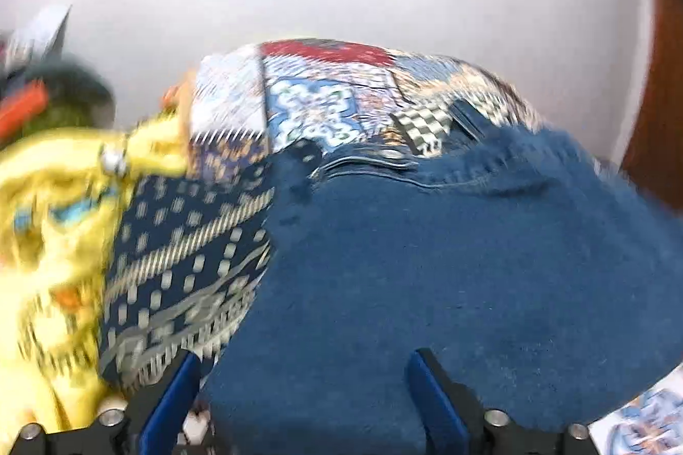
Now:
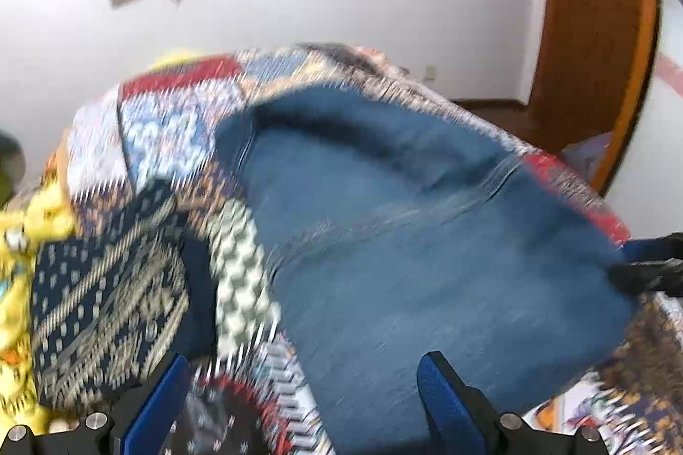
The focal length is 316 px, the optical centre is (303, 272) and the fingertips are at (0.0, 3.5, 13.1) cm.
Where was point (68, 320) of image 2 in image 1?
[176, 270]
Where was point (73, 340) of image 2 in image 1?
[182, 298]
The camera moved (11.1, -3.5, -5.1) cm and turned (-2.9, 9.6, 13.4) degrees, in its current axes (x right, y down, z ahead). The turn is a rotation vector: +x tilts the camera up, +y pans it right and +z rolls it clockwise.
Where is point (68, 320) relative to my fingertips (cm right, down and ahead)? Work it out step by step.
Same point in image 1: (176, 270)
Lens distortion: too large to triangulate
Depth by eye ≈ 25.1 cm
Right of the camera ≈ -23.6 cm
Down from the camera ≈ 4.9 cm
Offset = (right, down, depth) − fingertips = (-23.6, 4.9, 25.1) − (0.0, 3.5, 13.1) = (-23.6, 1.4, 12.0) cm
Would the fingertips close on that exact spot? no
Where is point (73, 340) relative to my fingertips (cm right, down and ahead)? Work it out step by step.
Same point in image 1: (182, 298)
Lens distortion: too large to triangulate
Depth by eye ≈ 23.8 cm
Right of the camera ≈ -21.9 cm
Down from the camera ≈ 6.5 cm
Offset = (right, down, depth) − fingertips = (-21.9, 6.5, 23.8) − (0.0, 3.5, 13.1) = (-21.9, 3.0, 10.7) cm
Would the fingertips close on that exact spot? no
